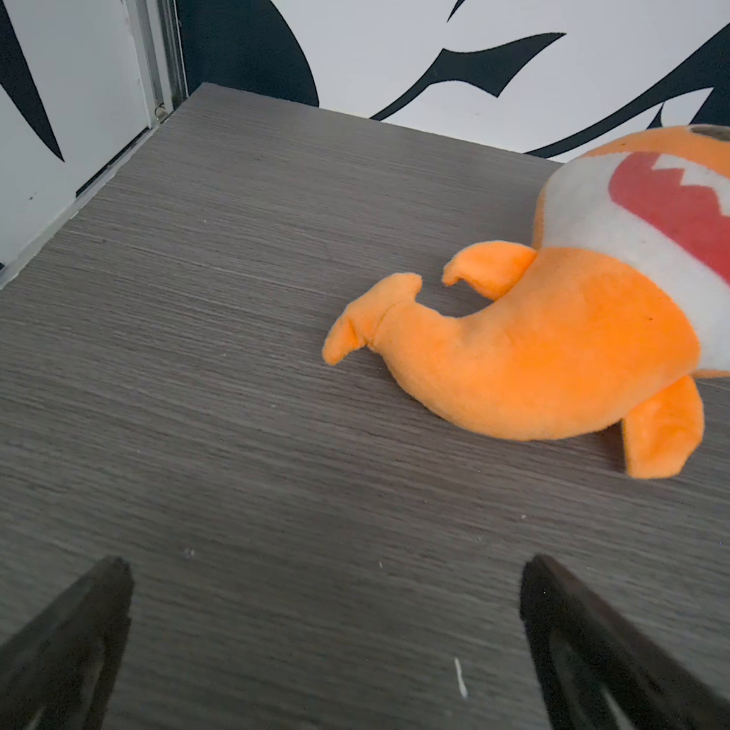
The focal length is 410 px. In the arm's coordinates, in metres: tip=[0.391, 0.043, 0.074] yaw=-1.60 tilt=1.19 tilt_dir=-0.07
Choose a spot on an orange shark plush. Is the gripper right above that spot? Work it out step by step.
Orange shark plush: pixel (577, 317)
Where the gripper would land: (298, 636)
Offset right in the image ≈ 0.103 m
Offset up in the image ≈ 0.091 m
Image right, in the arm's axes = (cos(yaw), sin(yaw)) = (cos(-1.60), sin(-1.60)) = (-0.029, -1.000)
Image up, in the arm's axes = (-sin(yaw), cos(yaw)) = (1.000, -0.029)
Move = offset right × image right + offset up × image up = 0.103 × (-0.029, -1.000) + 0.091 × (1.000, -0.029) = (0.088, -0.106) m
New position = tip + move = (0.391, 0.043) + (0.088, -0.106) = (0.479, -0.063) m
Length of the move = √(0.088² + (-0.106)²) = 0.138 m
Lined up (within 0.02 m)? 0.138 ≥ 0.02, so no
